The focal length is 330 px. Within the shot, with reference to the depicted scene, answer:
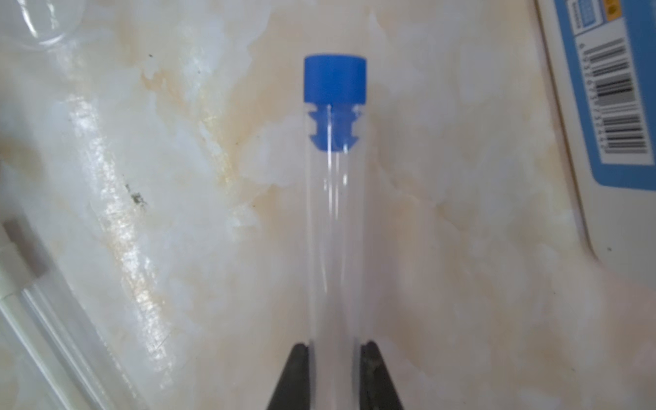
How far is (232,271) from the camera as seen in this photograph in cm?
13.1

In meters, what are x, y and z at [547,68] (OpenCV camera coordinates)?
(0.100, -0.058, 0.143)

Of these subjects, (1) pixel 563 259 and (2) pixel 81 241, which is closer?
(2) pixel 81 241

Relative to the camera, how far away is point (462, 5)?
13.3cm

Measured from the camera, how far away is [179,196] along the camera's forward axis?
124mm

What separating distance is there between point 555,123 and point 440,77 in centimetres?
5.9

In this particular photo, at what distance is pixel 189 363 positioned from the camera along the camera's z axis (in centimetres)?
13.3

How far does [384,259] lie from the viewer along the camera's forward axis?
14.1 cm

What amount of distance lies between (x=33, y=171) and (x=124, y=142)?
3.1 cm

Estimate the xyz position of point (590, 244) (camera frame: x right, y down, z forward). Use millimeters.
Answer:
(125, 17, 157)

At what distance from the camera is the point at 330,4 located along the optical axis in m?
0.124

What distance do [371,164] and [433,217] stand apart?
3.5 cm

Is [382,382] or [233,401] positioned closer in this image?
[382,382]

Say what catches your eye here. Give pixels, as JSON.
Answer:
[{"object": "blue-capped test tube", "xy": [334, 211]}]

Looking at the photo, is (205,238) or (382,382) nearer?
(382,382)

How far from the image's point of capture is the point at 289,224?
133 mm

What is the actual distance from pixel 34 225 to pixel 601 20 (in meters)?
0.209

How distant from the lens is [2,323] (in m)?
0.120
